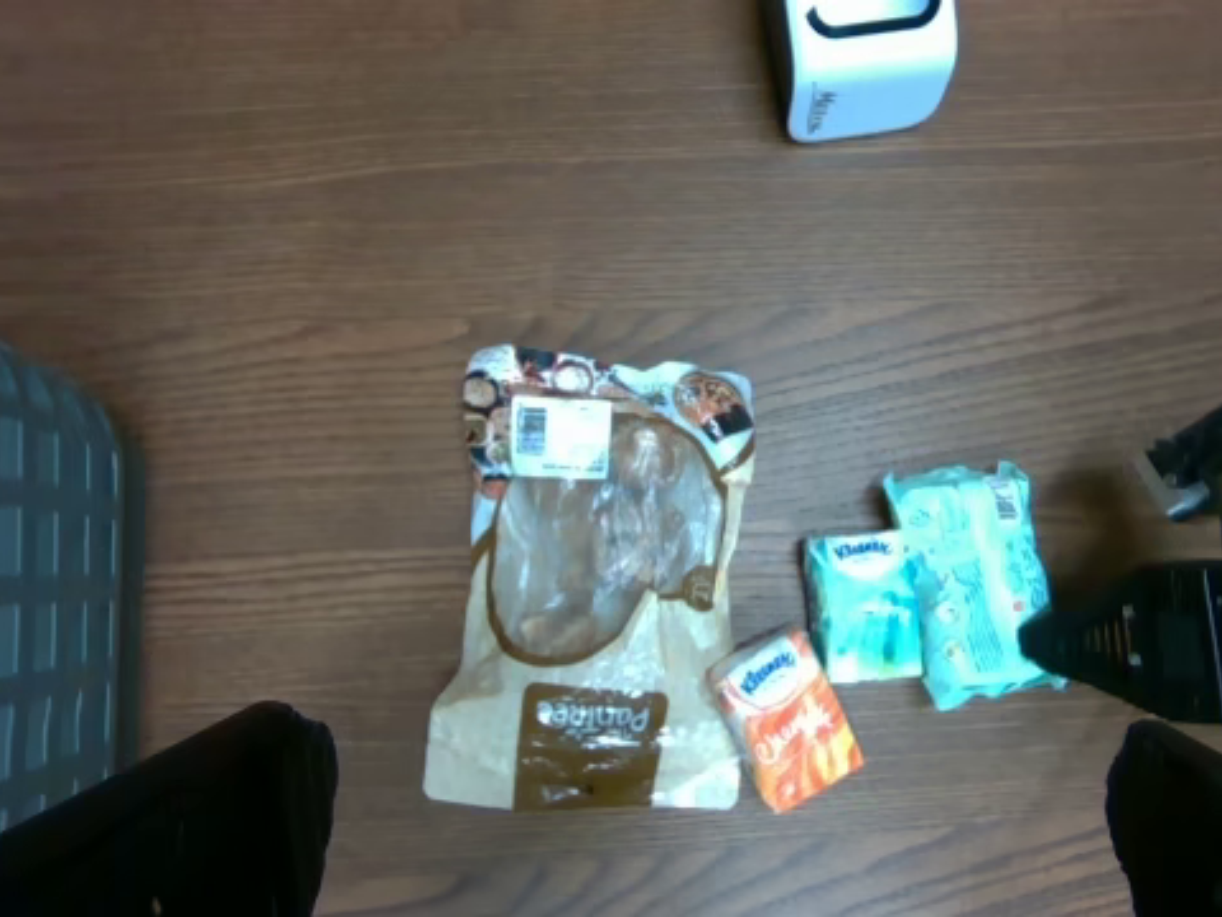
When adding a border on one side to centre the green pack at (976, 574), which side gets the border, left or right?
right

If a printed copy of the photo were rotated by 180 degrees once, where would the green pack at (976, 574) be, right or left?
left

Calling sorted(objects, key=lambda o: o.y) on pixel coordinates with y pointing down, which is first, the green pack at (976, 574) or the barcode label at (558, 436)?
the barcode label

Cropping away the upper part of the picture bit by bit, which of the barcode label at (558, 436) or the green pack at (976, 574) is the last to remain?
the green pack

